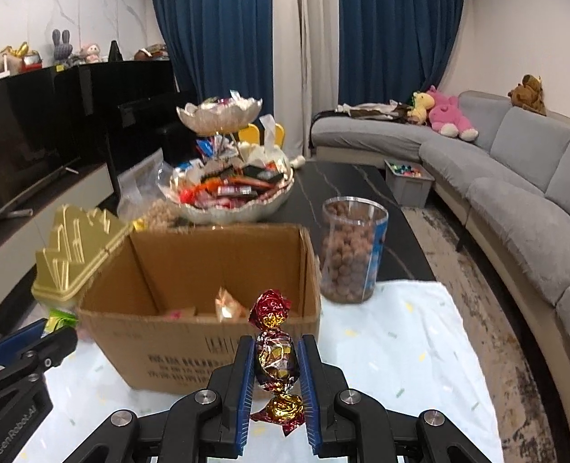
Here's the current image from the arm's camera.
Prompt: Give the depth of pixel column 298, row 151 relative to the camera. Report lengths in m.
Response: I'd say 2.586 meters.

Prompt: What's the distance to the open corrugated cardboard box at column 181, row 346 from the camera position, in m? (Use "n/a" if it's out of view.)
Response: 0.222 meters from the camera.

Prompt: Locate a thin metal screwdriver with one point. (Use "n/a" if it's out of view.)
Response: n/a

